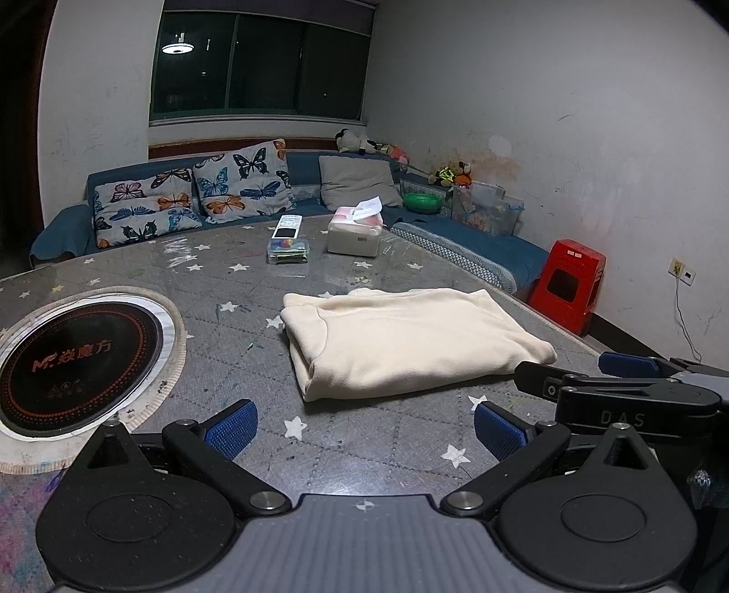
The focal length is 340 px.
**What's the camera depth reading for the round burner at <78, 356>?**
Approximately 0.267 metres.

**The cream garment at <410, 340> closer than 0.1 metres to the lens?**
Nope

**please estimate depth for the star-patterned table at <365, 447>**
About 0.238 metres.

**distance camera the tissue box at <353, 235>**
The tissue box at <353, 235> sits about 0.544 metres away.

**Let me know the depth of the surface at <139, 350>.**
0.297 metres, roughly.

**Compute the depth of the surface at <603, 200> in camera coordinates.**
Looks like 1.525 metres.

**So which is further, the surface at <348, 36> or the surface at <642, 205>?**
My answer is the surface at <348, 36>.

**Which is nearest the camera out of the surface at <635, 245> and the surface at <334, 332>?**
That's the surface at <334, 332>.

